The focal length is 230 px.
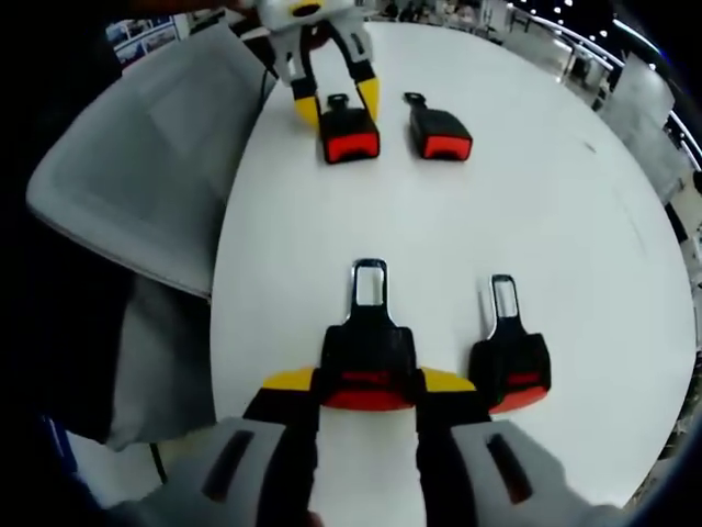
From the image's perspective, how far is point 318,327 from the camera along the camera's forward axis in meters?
0.14

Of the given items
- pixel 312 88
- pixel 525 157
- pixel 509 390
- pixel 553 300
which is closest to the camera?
pixel 509 390

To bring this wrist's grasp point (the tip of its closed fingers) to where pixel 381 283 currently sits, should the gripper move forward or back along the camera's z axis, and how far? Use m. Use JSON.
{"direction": "forward", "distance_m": 0.023}

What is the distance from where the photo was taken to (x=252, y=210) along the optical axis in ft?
0.59

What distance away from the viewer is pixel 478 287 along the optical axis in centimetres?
14.4

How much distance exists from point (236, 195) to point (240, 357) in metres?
0.14

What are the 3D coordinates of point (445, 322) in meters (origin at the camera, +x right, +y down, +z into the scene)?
(0.055, 0.034, 0.137)

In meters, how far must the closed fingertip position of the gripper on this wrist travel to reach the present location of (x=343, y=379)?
0.03

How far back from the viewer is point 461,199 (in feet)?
0.57

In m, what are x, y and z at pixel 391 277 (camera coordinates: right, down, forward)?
(0.021, 0.005, 0.150)

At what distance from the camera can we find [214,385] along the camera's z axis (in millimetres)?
123

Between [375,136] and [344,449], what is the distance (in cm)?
23.3

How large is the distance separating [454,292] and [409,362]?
59 millimetres

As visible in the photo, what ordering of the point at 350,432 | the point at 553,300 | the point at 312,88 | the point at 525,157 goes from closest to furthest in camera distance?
the point at 350,432 → the point at 553,300 → the point at 312,88 → the point at 525,157

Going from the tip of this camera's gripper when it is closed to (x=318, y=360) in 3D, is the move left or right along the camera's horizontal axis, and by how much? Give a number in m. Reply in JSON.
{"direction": "left", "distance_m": 0.028}

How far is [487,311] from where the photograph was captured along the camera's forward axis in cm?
13.7

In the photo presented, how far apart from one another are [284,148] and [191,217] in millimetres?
117

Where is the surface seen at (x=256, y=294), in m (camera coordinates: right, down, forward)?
(-0.070, 0.018, 0.149)

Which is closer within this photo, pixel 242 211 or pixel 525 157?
pixel 242 211

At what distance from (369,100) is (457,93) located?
205 mm

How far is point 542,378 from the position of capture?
87 mm

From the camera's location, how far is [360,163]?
7.66 inches

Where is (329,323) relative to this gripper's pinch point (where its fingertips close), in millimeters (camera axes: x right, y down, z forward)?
(-22, -28, 14)

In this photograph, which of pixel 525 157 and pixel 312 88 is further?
pixel 525 157

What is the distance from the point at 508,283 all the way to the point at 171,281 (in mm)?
246

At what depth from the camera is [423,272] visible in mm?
150

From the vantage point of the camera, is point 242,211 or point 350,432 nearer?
point 350,432
